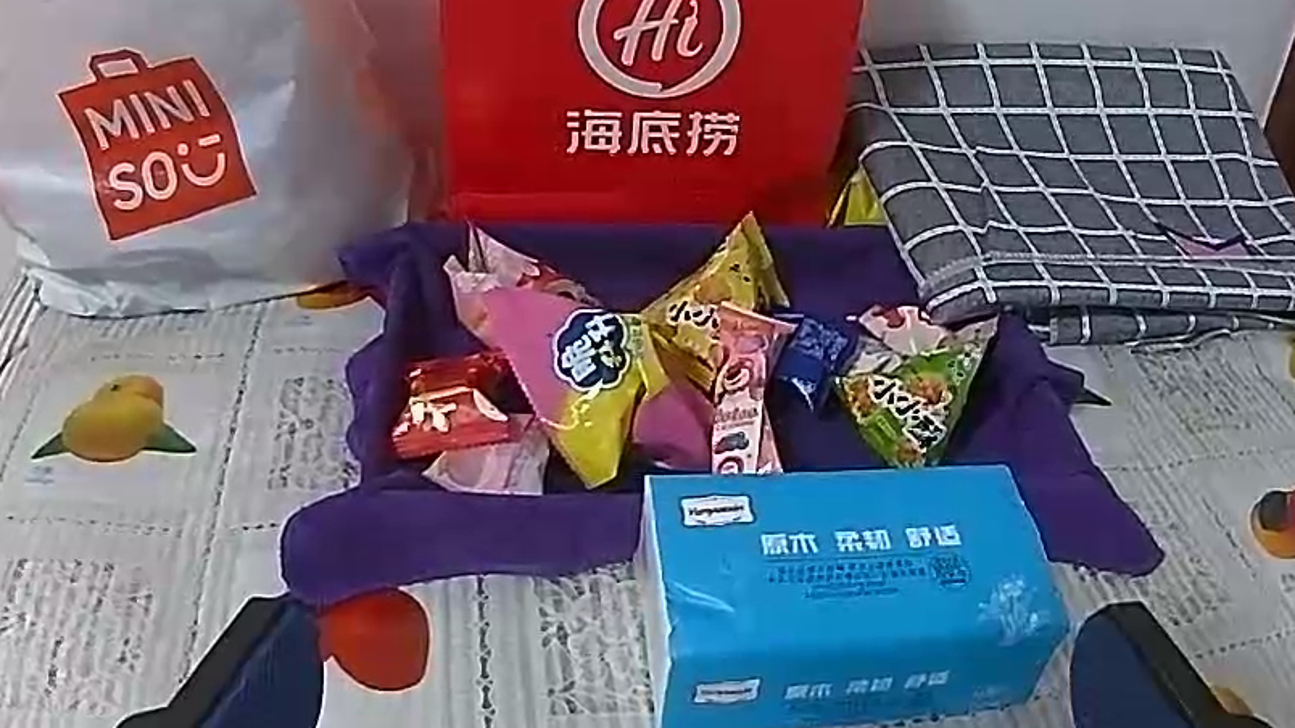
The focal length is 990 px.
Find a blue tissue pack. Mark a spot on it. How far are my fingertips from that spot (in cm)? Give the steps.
Where the fingertips would meet: at (691, 595), depth ≈ 13.1 cm
Blue tissue pack: at (815, 596), depth ≈ 34.0 cm
Ahead = object depth - fingertip depth = 34.0 - 13.1 = 20.9 cm
Right of the fingertips ≈ 4.3 cm
Down from the fingertips ≈ 5.7 cm
Distance = √(ahead² + right² + down²) = √(20.9² + 4.3² + 5.7²) = 22.1 cm
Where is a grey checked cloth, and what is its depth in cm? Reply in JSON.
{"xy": [1084, 189], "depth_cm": 61.0}
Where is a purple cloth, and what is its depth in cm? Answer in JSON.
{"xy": [395, 530], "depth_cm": 38.3}
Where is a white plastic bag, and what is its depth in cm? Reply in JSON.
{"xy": [136, 29], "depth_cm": 39.7}
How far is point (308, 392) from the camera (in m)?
0.476
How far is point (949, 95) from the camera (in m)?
0.639
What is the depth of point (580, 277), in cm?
55.6
